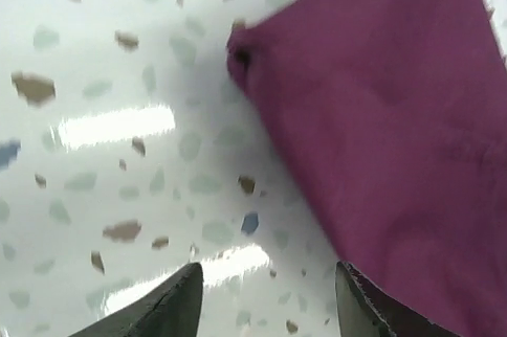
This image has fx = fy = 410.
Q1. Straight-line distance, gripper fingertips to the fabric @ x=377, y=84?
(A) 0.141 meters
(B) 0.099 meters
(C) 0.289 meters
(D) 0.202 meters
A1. A

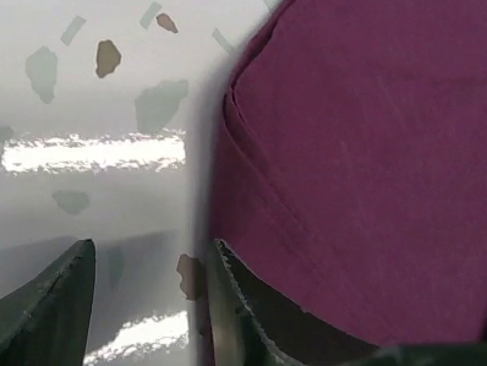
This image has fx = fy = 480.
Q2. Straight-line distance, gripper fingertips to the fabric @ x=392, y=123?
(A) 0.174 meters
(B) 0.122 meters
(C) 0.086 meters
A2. B

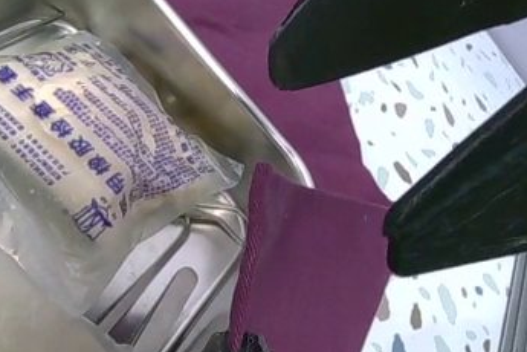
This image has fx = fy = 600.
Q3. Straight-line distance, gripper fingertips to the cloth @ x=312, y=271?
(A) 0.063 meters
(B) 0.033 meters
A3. B

